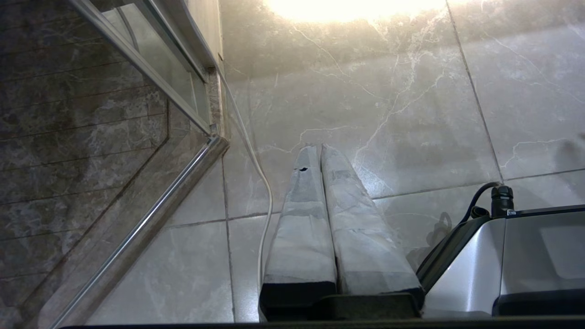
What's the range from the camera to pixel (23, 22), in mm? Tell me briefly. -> Measured from the camera, pixel (23, 22) is 757 millimetres away.
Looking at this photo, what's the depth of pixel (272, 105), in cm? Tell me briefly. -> Pixel (272, 105) sits 68.8 centimetres from the camera.
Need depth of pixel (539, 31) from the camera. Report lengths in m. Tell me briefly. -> From the viewpoint of this photo, pixel (539, 31) is 0.665 metres away.
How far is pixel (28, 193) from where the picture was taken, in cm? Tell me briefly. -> Pixel (28, 193) appears at a camera distance of 64.7 centimetres.
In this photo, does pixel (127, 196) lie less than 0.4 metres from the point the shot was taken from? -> Nope
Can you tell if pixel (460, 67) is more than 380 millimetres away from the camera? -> Yep
